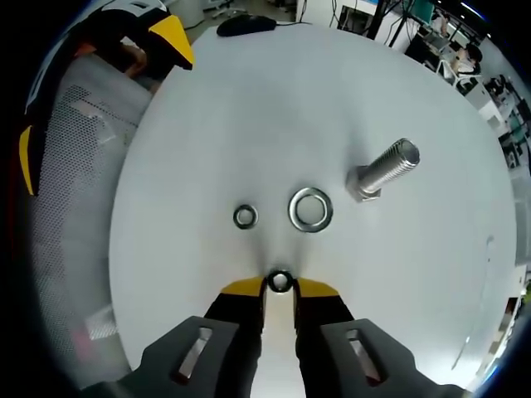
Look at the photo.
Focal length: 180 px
(1) Is the washer at pixel (314, 192) too wide for a 8 centimetres grip?
1. No
2. Yes
Solution: 1. No
(2) Right or left: which way would the silver bolt at pixel (366, 180) need to move to be horizontally centred in the frame?
1. left
2. right
Solution: 1. left
(3) In camera terms, the target is the washer at pixel (314, 192): what left/right, up/down and forward/back move should the silver bolt at pixel (366, 180) make to get there?
1. 3.6 centimetres right, 0.9 centimetres down and 1.9 centimetres forward
2. 3.6 centimetres left, 0.9 centimetres down and 1.9 centimetres forward
Solution: 2. 3.6 centimetres left, 0.9 centimetres down and 1.9 centimetres forward
